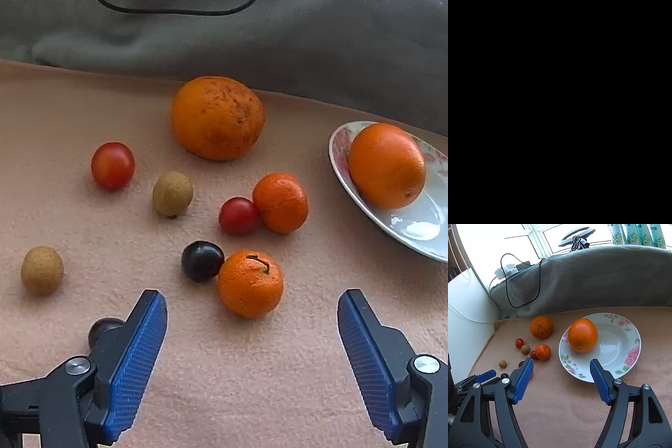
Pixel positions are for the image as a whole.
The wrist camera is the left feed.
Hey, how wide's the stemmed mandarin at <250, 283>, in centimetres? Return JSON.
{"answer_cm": 3.6}

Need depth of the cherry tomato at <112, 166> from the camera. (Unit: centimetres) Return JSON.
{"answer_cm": 21.5}

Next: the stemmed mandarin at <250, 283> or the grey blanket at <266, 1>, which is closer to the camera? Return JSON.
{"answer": "stemmed mandarin"}

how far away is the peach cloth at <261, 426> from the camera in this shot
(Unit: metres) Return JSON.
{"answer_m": 0.145}

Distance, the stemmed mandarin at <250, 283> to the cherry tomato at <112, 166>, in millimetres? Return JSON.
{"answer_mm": 118}

